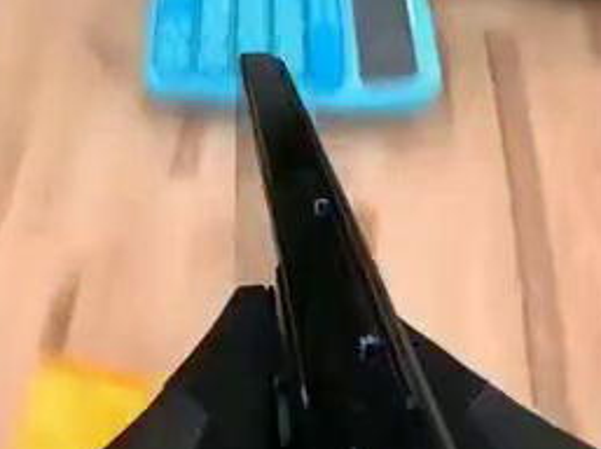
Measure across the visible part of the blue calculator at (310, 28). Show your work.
True size ≈ 15.8 cm
Edges: (150, 18), (432, 36)
Apparent size = √((432 − 150)² + (36 − 18)²) = 283 px
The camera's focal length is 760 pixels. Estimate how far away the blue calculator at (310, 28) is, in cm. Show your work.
Depth = focal length × true size / apparent size = 760 × 15.8 / 283 = 42.4 cm
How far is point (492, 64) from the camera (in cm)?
44.8
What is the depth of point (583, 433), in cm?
33.0
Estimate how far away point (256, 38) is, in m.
0.41
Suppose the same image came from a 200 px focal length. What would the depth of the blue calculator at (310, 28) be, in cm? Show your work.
Depth = focal length × true size / apparent size = 200 × 15.8 / 283 = 11.2 cm
